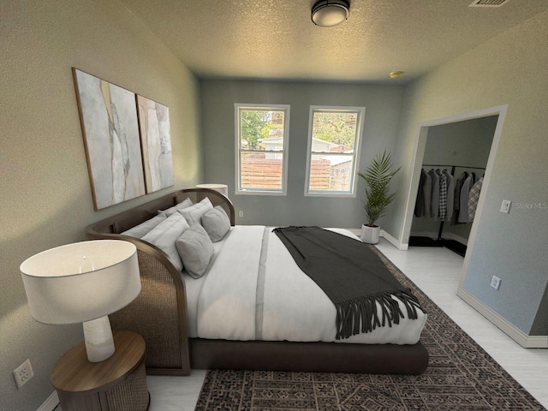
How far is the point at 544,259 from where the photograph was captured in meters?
1.73

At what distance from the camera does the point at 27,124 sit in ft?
3.75

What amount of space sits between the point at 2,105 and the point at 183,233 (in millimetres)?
1160

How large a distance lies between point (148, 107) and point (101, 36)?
2.08 ft

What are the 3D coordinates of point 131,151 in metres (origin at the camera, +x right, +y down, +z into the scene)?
(-1.21, -0.46, 1.93)

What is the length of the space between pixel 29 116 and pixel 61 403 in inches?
54.0

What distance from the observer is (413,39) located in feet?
7.35

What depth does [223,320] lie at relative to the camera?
1.46 metres

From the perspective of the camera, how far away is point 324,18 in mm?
1780

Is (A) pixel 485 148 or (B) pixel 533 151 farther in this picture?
(A) pixel 485 148

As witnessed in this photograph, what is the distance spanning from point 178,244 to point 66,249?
0.62 meters

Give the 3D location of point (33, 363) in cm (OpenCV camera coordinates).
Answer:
(-127, 84, 120)

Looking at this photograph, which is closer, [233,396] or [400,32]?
[233,396]

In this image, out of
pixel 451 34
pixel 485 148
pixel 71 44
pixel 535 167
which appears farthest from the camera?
pixel 485 148

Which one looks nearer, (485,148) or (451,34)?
(451,34)

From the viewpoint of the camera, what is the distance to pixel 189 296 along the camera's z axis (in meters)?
1.50

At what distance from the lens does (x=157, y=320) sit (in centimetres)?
142

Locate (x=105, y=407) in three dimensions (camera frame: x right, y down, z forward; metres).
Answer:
(-0.78, 0.93, 1.05)

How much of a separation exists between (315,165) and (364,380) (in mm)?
3247

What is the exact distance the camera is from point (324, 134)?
4035 mm

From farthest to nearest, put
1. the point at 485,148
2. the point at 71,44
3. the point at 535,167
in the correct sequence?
the point at 485,148
the point at 535,167
the point at 71,44

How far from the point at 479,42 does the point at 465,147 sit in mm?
2038

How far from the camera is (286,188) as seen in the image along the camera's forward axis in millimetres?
4176
